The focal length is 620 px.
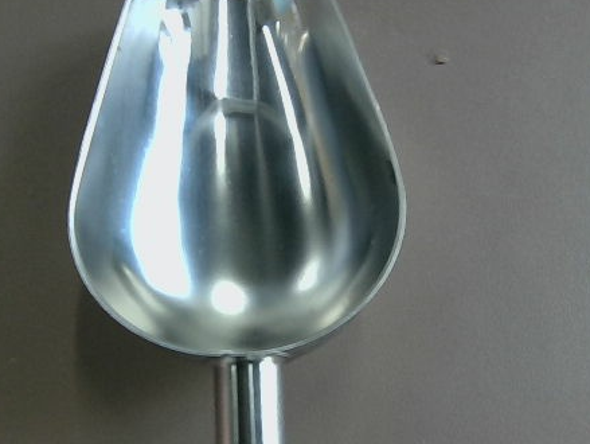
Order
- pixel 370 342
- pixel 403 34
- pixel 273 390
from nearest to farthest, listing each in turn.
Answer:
pixel 273 390 < pixel 370 342 < pixel 403 34

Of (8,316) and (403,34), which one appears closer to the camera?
(8,316)

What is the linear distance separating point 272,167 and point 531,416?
0.121 m

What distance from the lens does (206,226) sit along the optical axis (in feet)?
0.664

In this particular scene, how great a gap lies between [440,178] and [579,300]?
6.5 centimetres

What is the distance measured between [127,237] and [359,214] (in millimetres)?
74

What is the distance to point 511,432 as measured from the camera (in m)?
0.206

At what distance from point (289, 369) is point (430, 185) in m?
0.084

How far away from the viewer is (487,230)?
8.84 inches

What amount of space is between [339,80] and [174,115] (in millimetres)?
59

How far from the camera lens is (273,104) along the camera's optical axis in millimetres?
221

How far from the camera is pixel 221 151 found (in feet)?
0.701

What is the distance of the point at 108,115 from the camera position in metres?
0.208

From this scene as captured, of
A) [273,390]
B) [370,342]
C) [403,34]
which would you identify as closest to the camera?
[273,390]

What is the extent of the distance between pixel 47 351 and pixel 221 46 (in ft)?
0.404

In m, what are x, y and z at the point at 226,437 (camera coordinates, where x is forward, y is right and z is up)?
(0.186, -0.021, -0.066)

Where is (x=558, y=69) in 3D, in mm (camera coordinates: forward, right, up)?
(243, 101, 58)

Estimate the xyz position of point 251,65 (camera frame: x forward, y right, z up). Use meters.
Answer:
(0.226, -0.015, 0.056)

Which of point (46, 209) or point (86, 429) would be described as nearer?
point (86, 429)

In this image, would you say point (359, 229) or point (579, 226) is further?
point (579, 226)

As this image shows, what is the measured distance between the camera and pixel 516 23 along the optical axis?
248 millimetres

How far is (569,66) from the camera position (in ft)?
0.798

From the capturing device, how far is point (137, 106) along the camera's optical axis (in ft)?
0.702
